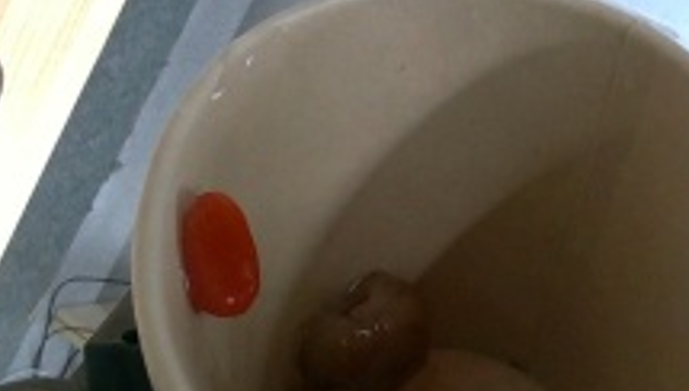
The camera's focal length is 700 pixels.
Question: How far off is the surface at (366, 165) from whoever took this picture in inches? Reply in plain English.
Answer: Looking through the camera, the surface at (366, 165) is about 4.7 inches away.

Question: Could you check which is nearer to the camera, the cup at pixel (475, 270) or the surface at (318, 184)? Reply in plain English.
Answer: Of the cup at pixel (475, 270) and the surface at (318, 184), nearest the camera position is the surface at (318, 184).

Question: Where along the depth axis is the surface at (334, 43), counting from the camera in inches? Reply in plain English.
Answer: The surface at (334, 43) sits 3.8 inches from the camera.

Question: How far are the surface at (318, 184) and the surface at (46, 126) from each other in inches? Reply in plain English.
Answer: Going straight from the surface at (318, 184) to the surface at (46, 126) covers 15.1 inches.

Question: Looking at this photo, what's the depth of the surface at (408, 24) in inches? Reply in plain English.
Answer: In camera coordinates, the surface at (408, 24) has a depth of 3.9 inches.

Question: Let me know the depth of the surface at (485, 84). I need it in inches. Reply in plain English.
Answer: Relative to the camera, the surface at (485, 84) sits at a depth of 4.3 inches.

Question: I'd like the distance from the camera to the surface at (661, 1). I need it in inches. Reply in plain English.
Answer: Measured from the camera, the surface at (661, 1) is 51.2 inches away.

